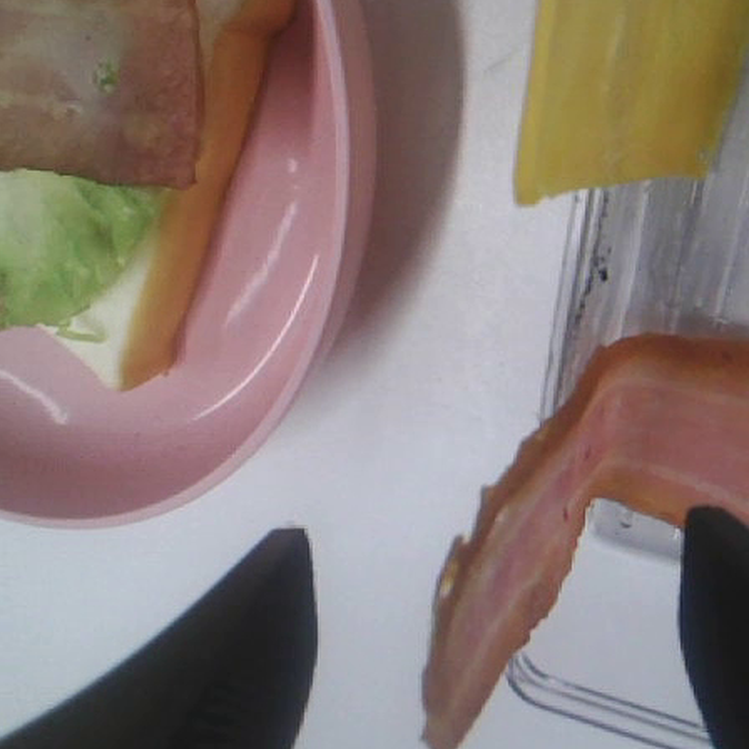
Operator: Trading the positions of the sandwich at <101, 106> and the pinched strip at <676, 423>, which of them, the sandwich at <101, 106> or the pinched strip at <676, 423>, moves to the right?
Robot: the sandwich
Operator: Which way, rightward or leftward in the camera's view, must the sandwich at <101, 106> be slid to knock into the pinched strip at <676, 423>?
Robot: rightward
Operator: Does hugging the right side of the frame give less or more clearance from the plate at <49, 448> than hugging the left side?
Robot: more
